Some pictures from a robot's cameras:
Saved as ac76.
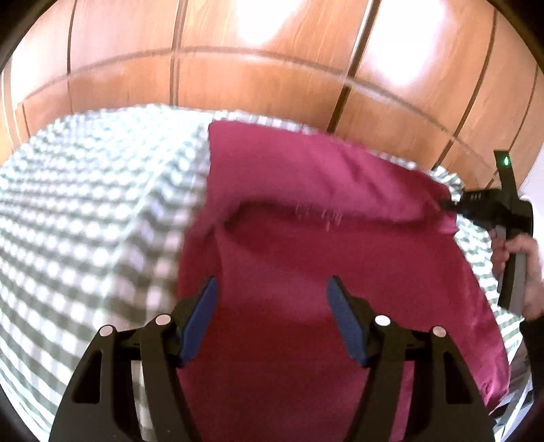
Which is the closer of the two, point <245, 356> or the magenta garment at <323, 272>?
point <245, 356>
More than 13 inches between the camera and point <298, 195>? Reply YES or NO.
NO
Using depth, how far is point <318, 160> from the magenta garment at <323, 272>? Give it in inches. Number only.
5.5
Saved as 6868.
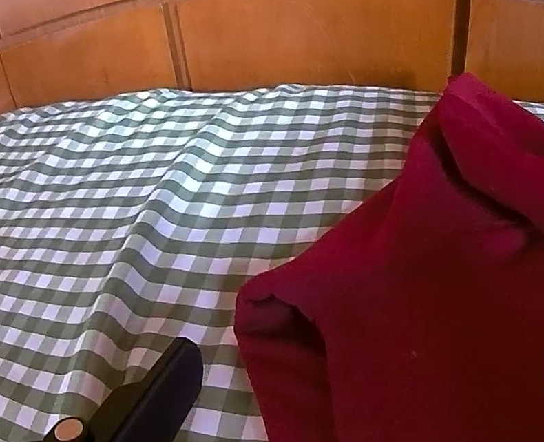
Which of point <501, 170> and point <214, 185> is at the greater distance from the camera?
point <214, 185>
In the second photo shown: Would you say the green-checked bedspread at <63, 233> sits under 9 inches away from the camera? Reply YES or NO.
NO
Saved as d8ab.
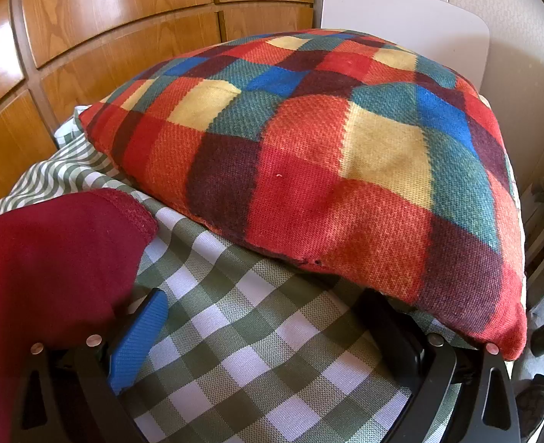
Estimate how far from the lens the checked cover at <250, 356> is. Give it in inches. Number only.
3.4
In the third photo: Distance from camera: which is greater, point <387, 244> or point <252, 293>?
point <252, 293>
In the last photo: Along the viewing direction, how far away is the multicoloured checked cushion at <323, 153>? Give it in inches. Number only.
3.5
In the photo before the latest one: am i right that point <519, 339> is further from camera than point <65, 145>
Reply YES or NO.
NO
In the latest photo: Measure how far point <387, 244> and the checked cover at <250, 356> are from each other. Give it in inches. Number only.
2.7
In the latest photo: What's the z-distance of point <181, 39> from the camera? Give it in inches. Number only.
13.7
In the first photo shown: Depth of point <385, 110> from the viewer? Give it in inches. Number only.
16.0
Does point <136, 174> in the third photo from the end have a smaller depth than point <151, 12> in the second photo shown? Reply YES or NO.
YES
